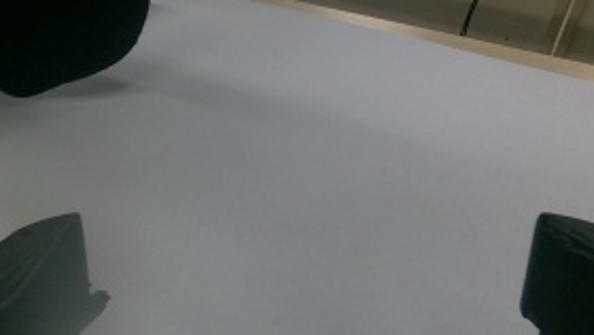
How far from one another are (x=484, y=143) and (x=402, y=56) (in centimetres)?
14.6

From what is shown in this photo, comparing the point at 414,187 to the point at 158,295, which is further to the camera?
the point at 414,187

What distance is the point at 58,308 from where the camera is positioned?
8.0 cm

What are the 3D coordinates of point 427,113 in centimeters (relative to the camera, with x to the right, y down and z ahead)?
(8.7, -3.6, 32.0)

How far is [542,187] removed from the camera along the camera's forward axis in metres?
0.253

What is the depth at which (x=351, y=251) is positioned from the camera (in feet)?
0.668

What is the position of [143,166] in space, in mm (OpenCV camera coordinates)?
(-85, -1, 250)

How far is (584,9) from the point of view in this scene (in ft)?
4.352

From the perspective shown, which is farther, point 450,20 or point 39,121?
point 450,20

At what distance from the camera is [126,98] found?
0.318 m

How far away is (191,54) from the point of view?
0.394 m

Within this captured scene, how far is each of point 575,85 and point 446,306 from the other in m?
0.273

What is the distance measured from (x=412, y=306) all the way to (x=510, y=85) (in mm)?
249

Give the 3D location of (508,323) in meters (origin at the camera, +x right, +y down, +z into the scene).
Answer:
(0.079, 0.059, 0.175)

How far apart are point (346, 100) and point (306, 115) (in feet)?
0.124

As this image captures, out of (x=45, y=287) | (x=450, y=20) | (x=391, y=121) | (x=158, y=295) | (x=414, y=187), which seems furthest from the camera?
(x=450, y=20)

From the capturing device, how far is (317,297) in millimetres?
180

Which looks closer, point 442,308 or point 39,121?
point 442,308

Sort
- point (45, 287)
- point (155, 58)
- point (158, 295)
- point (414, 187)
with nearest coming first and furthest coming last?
point (45, 287), point (158, 295), point (414, 187), point (155, 58)

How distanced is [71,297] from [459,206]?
195 millimetres

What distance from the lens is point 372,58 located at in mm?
401

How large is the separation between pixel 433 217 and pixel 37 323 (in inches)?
7.46

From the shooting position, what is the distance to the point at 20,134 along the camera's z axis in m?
0.271
